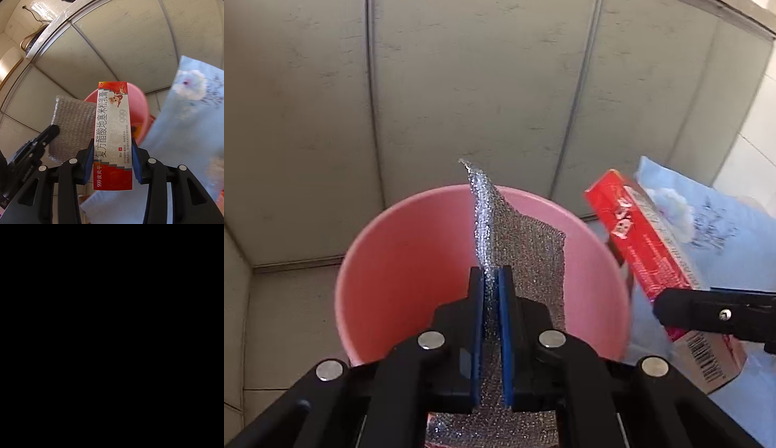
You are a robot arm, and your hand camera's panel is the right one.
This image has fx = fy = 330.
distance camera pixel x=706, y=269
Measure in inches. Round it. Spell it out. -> Eleven inches.
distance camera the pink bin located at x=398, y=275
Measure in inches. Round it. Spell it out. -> Twelve inches.
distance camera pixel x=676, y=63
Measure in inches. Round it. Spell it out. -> Twenty-five inches.
